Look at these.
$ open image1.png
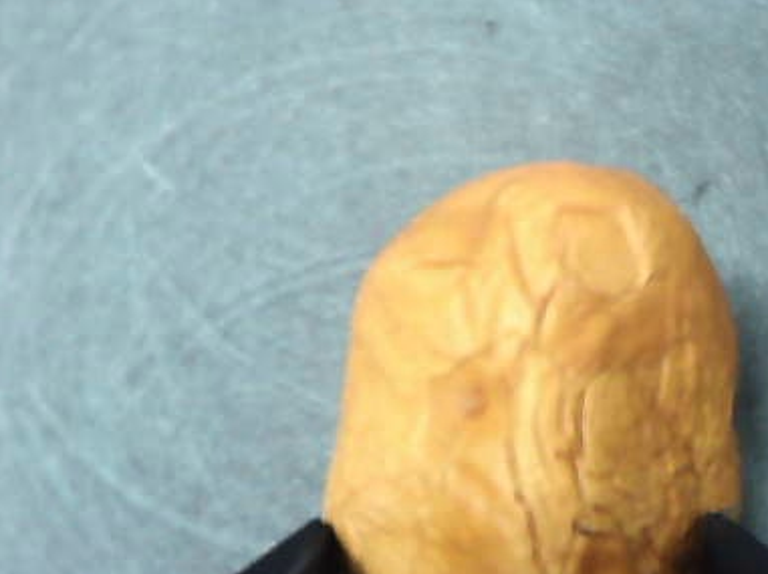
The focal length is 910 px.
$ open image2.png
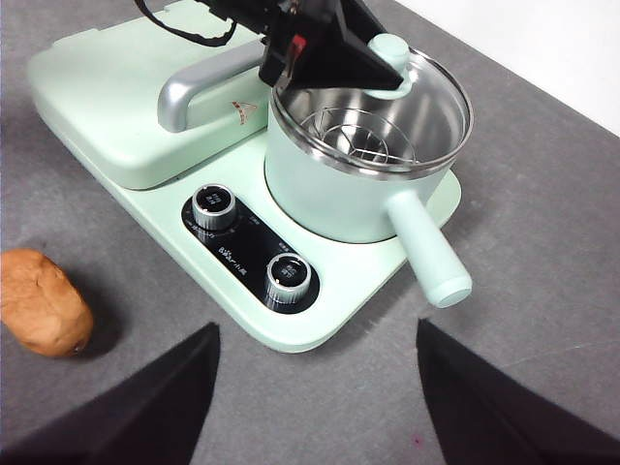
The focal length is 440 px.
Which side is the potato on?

left

